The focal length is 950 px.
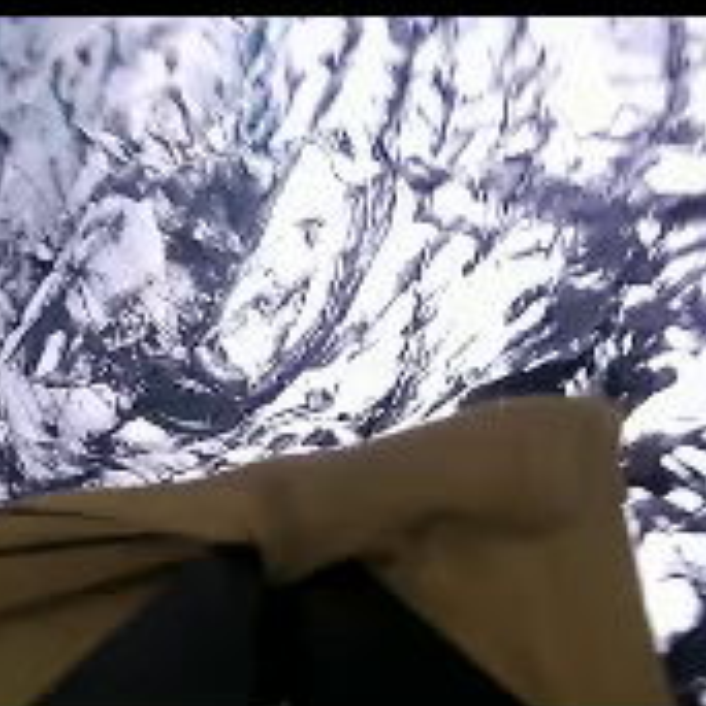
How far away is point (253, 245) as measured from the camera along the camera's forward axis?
1.374 ft

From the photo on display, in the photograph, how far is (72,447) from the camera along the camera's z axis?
435 millimetres

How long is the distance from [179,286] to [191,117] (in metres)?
0.076

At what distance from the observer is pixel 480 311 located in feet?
1.262

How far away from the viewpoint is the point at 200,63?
43.0 centimetres

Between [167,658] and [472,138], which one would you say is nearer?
[167,658]

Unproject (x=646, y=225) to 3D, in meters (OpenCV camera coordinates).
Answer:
(0.108, -0.047, 0.370)

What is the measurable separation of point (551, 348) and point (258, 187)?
145mm

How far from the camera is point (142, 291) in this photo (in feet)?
1.417

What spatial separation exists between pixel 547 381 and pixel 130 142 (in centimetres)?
21.8

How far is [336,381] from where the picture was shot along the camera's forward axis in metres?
0.400

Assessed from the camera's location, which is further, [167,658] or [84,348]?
[84,348]

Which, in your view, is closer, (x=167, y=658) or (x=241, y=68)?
(x=167, y=658)

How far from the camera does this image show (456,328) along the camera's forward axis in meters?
0.387

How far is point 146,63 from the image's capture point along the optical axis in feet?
1.436

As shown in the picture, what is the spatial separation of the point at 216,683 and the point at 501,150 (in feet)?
0.998

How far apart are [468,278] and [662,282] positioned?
0.071 metres

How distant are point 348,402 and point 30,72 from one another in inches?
8.98

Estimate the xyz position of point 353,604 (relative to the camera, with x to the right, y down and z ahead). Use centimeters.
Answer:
(0.0, 4.0, 14.7)

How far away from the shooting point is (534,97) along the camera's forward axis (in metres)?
0.389

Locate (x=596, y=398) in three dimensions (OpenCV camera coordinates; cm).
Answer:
(9.0, 1.7, 36.5)
